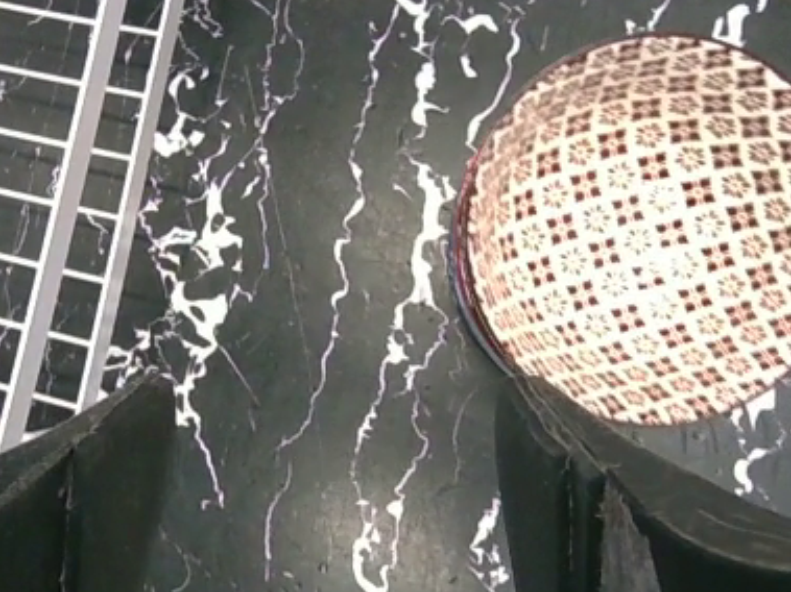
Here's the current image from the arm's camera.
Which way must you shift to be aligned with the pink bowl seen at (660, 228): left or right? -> Right.
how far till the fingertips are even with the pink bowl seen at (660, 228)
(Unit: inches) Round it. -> Roughly 4 inches.
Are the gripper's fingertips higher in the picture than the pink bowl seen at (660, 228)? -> No.
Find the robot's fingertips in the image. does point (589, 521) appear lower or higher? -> Lower.
